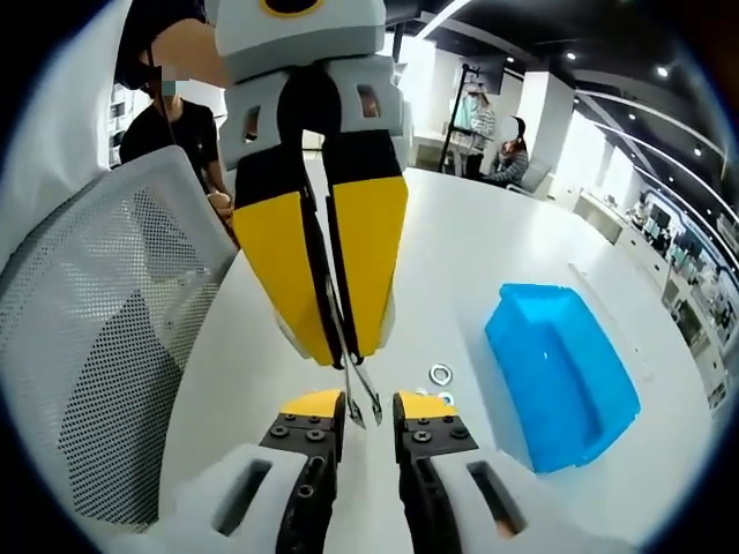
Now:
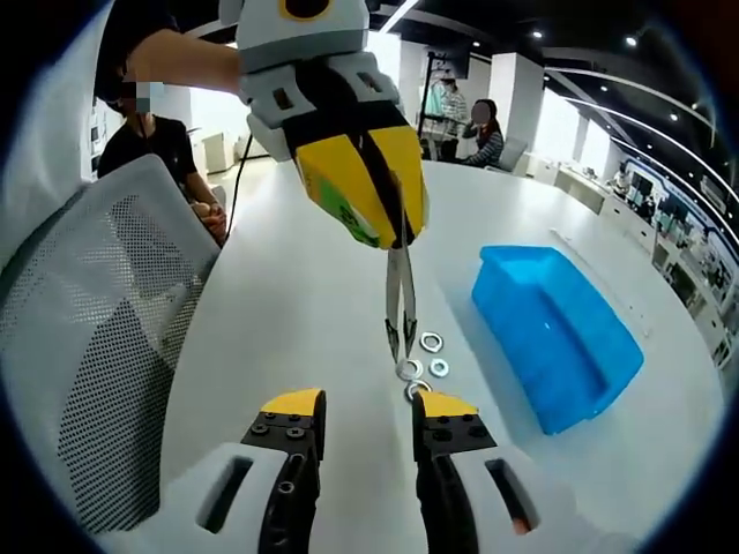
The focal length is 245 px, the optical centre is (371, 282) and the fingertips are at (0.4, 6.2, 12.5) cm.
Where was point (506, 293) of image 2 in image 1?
[519, 331]
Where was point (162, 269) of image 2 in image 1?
[174, 262]
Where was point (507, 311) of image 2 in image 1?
[518, 349]
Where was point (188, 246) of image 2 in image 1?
[203, 241]
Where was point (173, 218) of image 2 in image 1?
[189, 211]
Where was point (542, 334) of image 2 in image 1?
[547, 374]
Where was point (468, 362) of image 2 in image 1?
[473, 398]
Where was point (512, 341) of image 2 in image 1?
[518, 380]
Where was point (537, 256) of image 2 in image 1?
[553, 296]
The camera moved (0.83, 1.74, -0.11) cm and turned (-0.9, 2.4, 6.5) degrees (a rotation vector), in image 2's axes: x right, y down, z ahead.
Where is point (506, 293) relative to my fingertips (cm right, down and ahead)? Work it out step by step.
Match in image 1: (519, 331)
Lens distortion: too large to triangulate
Depth by eye ~ 17.1 cm
Right of the camera ~ 10.6 cm
Down from the camera ~ 0.9 cm
From the fingertips = (right, down, depth) - fingertips = (10.6, 0.9, 17.1) - (0.4, 6.2, 12.5) = (10.2, -5.3, 4.6) cm
Between the fingers? no
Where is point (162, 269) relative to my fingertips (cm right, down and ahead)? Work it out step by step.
Match in image 1: (174, 262)
Lens distortion: too large to triangulate
Depth by eye ~ 17.7 cm
Right of the camera ~ -20.8 cm
Down from the camera ~ -1.3 cm
From the fingertips = (right, down, depth) - fingertips = (-20.8, -1.3, 17.7) - (0.4, 6.2, 12.5) = (-21.2, -7.5, 5.2) cm
Between the fingers? no
